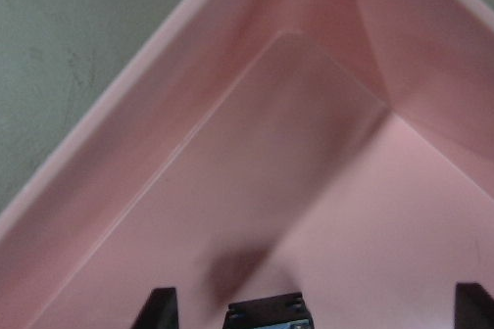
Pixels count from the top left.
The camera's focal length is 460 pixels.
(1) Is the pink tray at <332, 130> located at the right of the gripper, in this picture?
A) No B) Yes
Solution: B)
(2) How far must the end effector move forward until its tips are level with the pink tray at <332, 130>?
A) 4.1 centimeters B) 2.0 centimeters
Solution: A)
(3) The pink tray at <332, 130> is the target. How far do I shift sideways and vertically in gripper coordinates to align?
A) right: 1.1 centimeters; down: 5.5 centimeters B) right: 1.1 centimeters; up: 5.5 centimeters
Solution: B)
